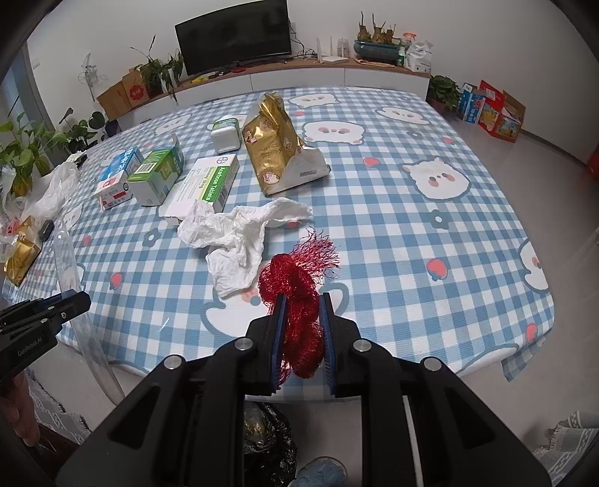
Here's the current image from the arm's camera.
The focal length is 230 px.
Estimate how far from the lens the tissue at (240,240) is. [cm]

19.7 cm.

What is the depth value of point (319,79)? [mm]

1138 mm.

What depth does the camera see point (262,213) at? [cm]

21.0 cm.

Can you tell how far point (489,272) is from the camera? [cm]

18.8 cm.

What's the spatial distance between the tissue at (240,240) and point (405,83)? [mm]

1534 mm.

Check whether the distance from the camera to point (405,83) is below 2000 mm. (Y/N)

Y.

